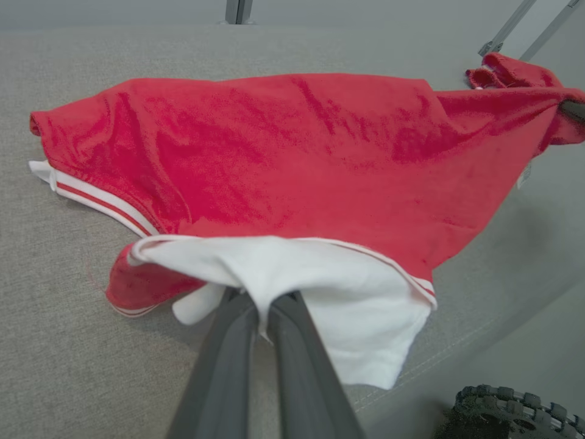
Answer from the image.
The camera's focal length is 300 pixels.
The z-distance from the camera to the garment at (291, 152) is 26 centimeters.
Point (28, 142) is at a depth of 22 centimeters.
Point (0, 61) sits 26 centimeters from the camera.
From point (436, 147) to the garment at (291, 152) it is 14 centimeters.
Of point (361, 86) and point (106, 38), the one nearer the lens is point (361, 86).
